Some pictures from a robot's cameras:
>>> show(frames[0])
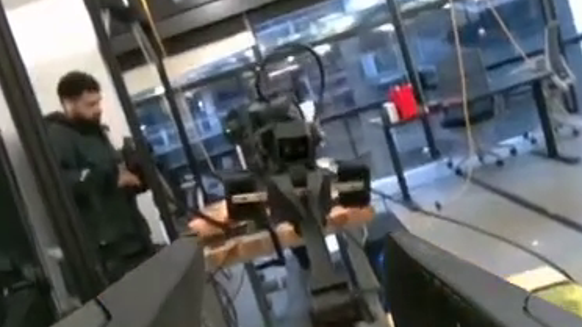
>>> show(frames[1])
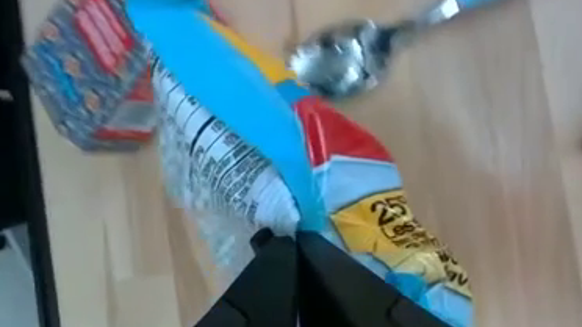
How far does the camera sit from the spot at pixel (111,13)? 0.22 metres
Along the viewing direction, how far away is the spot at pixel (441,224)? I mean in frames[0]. 3.79 metres
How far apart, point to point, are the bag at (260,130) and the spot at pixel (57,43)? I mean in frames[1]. 0.16 metres
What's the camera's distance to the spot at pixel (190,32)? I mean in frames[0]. 4.53 metres
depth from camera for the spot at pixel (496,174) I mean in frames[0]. 4.65 metres
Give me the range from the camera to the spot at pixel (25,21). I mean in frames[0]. 3.62 metres
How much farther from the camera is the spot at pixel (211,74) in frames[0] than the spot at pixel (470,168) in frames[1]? 4.33 metres
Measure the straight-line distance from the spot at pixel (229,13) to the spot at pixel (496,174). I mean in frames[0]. 2.76 metres
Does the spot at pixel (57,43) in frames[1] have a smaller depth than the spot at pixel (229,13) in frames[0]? yes
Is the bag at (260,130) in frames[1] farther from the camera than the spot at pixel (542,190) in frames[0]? no
